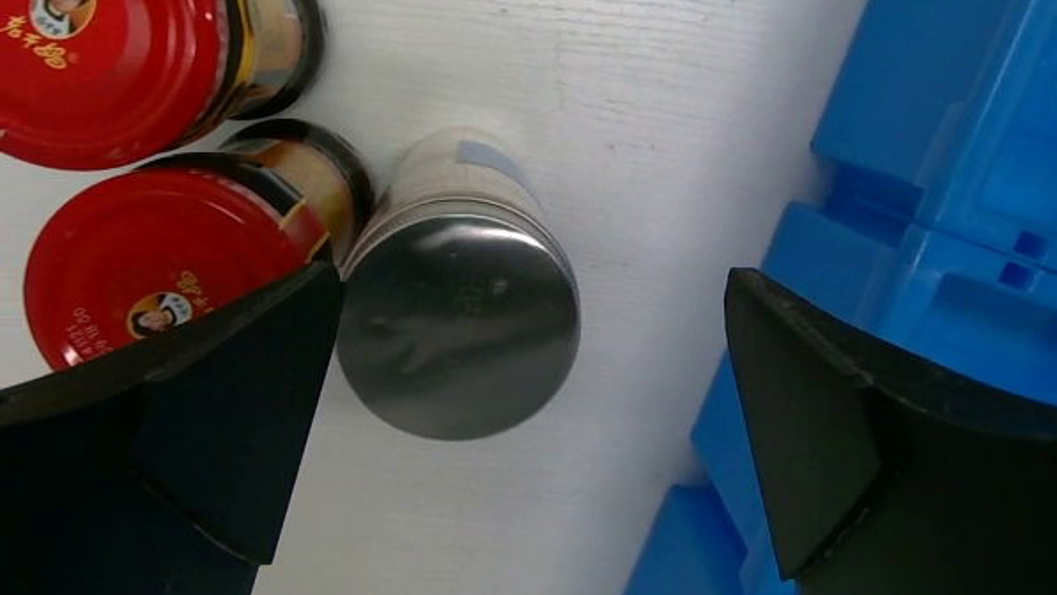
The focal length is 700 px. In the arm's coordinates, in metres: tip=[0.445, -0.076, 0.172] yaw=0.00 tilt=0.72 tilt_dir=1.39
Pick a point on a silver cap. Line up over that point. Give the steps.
Silver cap: pixel (457, 333)
Going straight down, the gripper lands at: (524, 272)
Error right in the picture ≈ -0.016 m
Error up in the picture ≈ -0.015 m
Picture right, in the arm's axes = (cos(yaw), sin(yaw)) = (cos(0.00), sin(0.00)) = (1.000, 0.000)
Picture up, in the arm's axes = (-sin(yaw), cos(yaw)) = (0.000, 1.000)
Move = error right × picture right + error up × picture up = -0.016 × (1.000, 0.000) + (-0.015) × (0.000, 1.000) = (-0.016, -0.015) m
New position = tip + move = (0.445, -0.076) + (-0.016, -0.015) = (0.429, -0.091) m
Length of the move = √((-0.016)² + (-0.015)²) = 0.022 m
Lined up to begin with (within 0.02 m)? 0.022 ≥ 0.02, so no
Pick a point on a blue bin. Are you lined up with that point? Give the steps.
Blue bin: pixel (988, 62)
Going straight down, the gripper lands at: (524, 272)
Error right in the picture ≈ 0.144 m
Error up in the picture ≈ 0.048 m
Picture right, in the arm's axes = (cos(yaw), sin(yaw)) = (cos(0.00), sin(0.00)) = (1.000, 0.000)
Picture up, in the arm's axes = (-sin(yaw), cos(yaw)) = (0.000, 1.000)
Move = error right × picture right + error up × picture up = 0.144 × (1.000, 0.000) + 0.048 × (0.000, 1.000) = (0.144, 0.048) m
New position = tip + move = (0.445, -0.076) + (0.144, 0.048) = (0.589, -0.028) m
Length of the move = √(0.144² + 0.048²) = 0.152 m
Lined up (within 0.02 m)? 0.152 ≥ 0.02, so no
